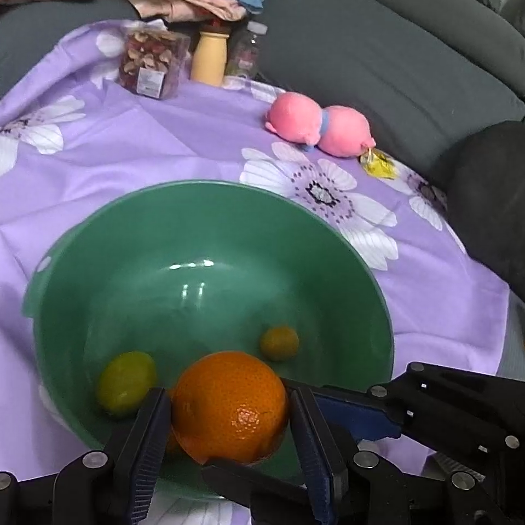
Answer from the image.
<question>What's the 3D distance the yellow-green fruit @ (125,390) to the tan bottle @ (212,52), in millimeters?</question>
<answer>632</answer>
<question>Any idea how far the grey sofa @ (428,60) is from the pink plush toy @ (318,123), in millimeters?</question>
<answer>304</answer>
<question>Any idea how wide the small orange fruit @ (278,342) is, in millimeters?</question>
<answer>28</answer>
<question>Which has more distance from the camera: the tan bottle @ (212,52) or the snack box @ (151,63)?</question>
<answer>tan bottle</answer>
